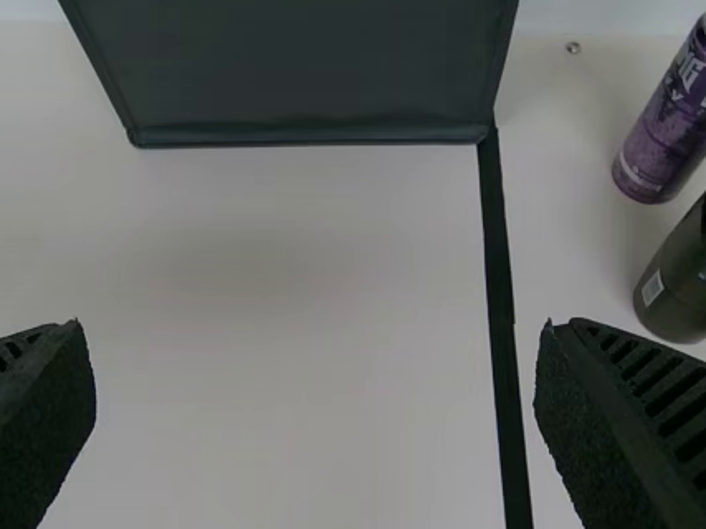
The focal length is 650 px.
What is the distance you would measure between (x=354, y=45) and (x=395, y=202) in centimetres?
12.5

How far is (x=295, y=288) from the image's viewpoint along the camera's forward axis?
47.8 centimetres

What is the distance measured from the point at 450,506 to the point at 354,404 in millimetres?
91

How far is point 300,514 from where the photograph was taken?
1.321 feet

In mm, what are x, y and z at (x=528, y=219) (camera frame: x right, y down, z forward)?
(137, -35, 506)

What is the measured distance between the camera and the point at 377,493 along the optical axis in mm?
409

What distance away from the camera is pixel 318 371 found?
44.8 centimetres

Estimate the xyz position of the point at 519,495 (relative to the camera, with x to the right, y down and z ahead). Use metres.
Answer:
(0.108, 0.149, 0.410)

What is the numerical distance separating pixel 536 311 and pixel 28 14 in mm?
517

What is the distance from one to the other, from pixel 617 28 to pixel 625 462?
609mm

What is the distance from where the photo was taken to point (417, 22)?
16.80 inches

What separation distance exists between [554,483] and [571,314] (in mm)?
122

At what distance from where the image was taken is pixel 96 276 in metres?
0.482

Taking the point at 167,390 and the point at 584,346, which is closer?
the point at 584,346

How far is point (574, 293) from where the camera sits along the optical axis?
1.564 ft

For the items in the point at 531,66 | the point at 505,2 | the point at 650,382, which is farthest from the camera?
the point at 531,66

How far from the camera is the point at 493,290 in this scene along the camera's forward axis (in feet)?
1.567

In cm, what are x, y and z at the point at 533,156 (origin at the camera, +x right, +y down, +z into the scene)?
(14.8, -8.8, 53.5)

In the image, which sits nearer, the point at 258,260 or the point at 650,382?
the point at 650,382

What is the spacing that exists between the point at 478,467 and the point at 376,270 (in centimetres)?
15.8

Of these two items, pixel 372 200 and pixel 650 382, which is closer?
pixel 650 382

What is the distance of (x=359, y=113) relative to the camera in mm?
510

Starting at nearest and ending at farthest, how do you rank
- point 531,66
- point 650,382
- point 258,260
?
point 650,382, point 258,260, point 531,66
